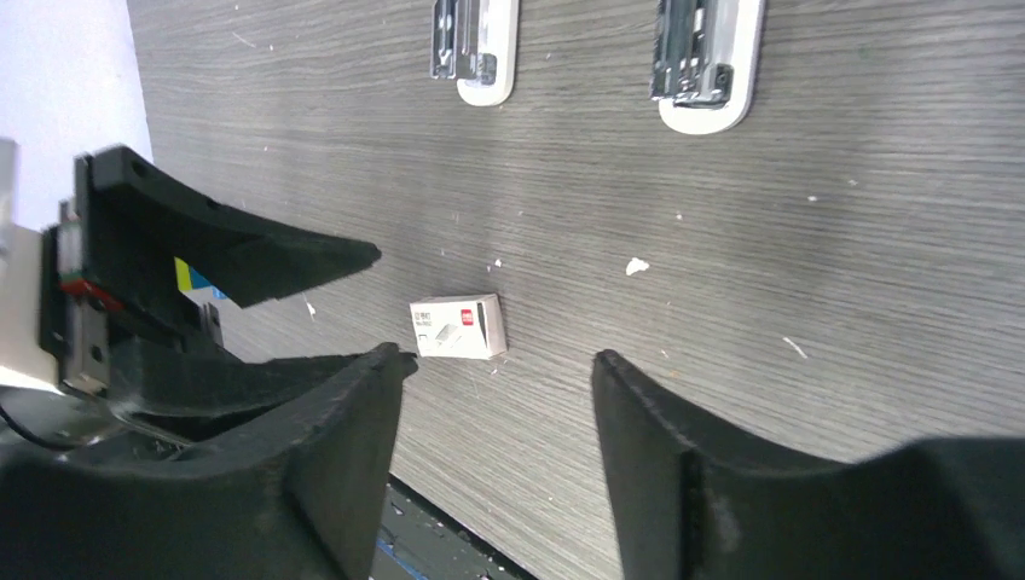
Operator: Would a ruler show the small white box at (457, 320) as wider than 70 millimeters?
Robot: No.
